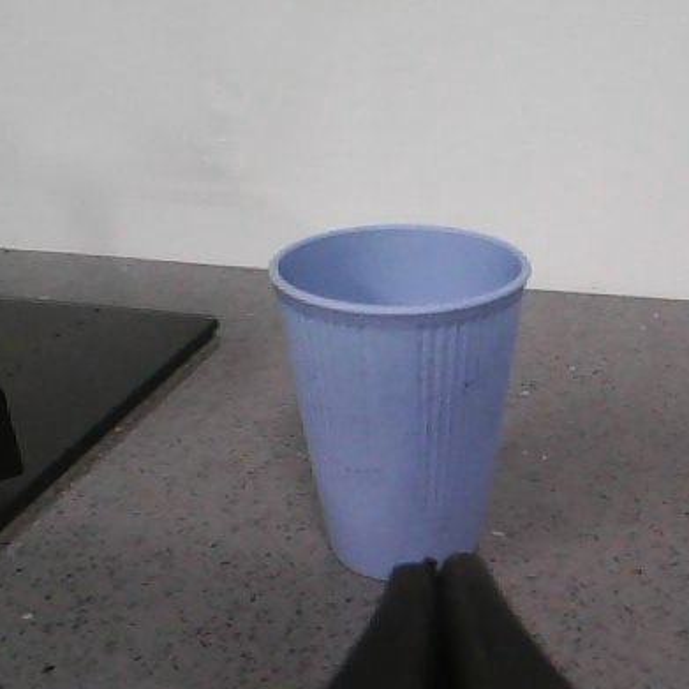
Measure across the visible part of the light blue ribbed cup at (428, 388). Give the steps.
True span ≈ 6.7 cm
Edges: (302, 416), (507, 372)
Span in pixels = √((507 − 302)² + (416 − 372)²) = 210 px
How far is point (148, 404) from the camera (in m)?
0.416
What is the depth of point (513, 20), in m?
0.502
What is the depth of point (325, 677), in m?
0.258
